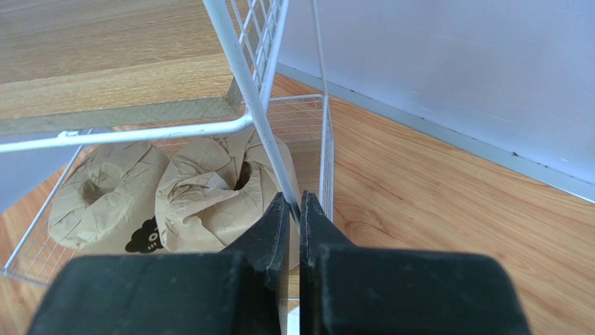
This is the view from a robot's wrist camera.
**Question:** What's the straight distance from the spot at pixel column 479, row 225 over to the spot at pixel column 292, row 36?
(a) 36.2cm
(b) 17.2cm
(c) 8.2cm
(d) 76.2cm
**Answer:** a

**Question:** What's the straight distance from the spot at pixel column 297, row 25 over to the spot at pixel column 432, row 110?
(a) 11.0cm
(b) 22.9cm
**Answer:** b

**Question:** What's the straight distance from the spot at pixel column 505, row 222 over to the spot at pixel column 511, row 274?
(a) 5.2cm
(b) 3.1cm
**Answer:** a

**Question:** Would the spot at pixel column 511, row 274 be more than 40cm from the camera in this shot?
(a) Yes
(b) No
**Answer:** b

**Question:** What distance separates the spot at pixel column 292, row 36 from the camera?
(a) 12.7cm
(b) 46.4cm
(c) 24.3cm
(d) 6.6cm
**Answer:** b

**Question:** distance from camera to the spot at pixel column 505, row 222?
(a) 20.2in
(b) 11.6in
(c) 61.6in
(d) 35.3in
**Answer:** b

